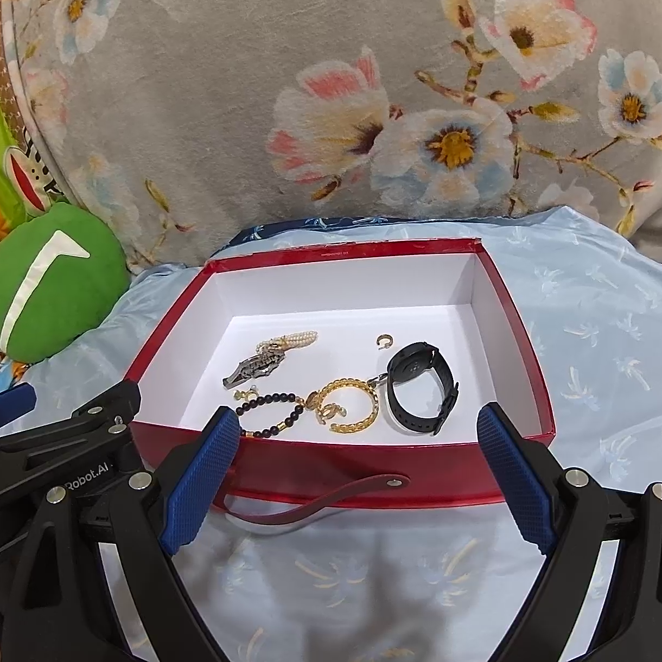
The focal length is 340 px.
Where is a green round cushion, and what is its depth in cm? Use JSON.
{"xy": [78, 261], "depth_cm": 47.0}
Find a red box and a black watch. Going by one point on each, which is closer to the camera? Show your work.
Red box: at (440, 293), depth ≈ 39.6 cm
Black watch: at (419, 357), depth ≈ 30.2 cm
Compare the depths: 30.2 < 39.6
Closer: black watch
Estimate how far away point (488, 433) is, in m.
0.097
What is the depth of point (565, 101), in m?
0.331
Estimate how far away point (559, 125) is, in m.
0.361
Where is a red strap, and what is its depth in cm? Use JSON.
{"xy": [383, 482], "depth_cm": 19.6}
